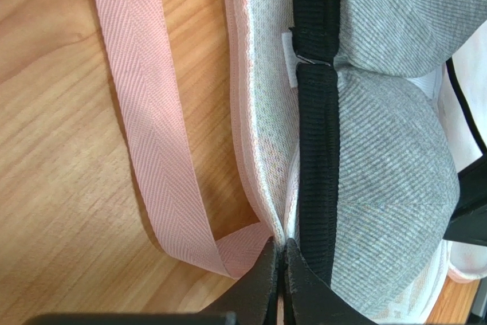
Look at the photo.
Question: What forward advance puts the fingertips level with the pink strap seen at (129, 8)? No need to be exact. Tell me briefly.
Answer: The axial distance from the jaws to the pink strap seen at (129, 8) is 5 cm.

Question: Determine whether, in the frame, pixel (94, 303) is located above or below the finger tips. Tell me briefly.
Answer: Pixel (94, 303) appears below the finger tips in the frame.

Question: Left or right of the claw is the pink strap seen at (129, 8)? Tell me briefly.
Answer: In this image, the pink strap seen at (129, 8) sits on the gripper's left.

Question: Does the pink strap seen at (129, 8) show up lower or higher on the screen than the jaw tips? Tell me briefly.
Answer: In the image, the pink strap seen at (129, 8) appears higher than the jaw tips.

